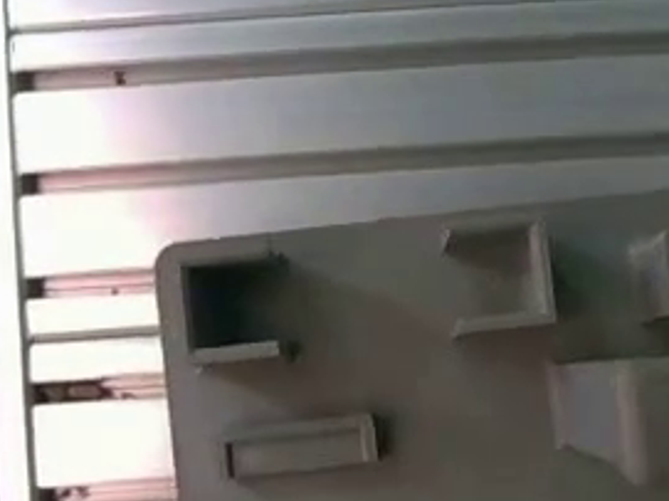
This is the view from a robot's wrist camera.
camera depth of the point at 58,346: 38 centimeters
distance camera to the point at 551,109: 37 centimeters
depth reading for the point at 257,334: 36 centimeters
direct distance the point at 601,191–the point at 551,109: 4 centimeters
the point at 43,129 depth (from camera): 39 centimeters
